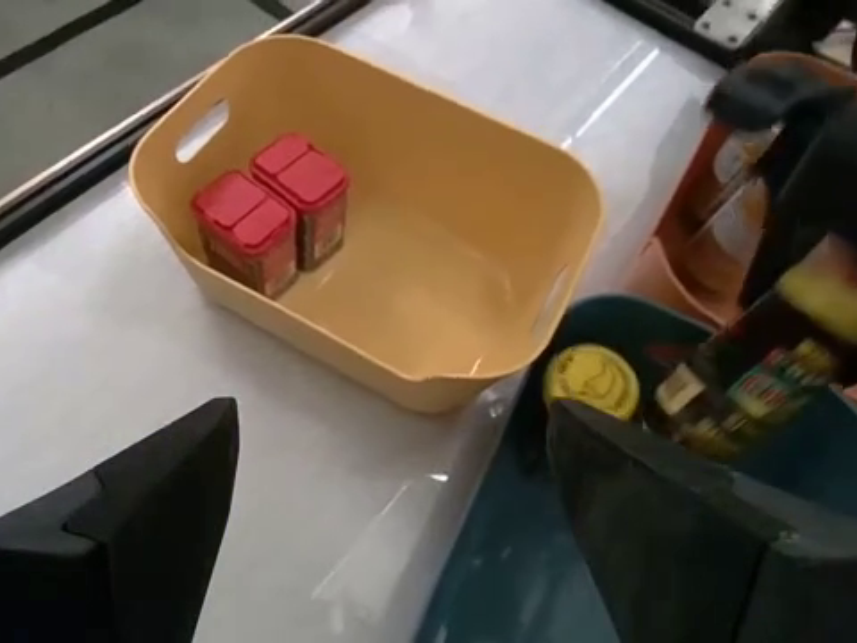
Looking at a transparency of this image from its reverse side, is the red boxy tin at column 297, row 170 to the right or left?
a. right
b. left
a

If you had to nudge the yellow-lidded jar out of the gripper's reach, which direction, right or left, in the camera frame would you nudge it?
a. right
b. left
a

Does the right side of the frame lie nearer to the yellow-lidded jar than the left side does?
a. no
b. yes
b

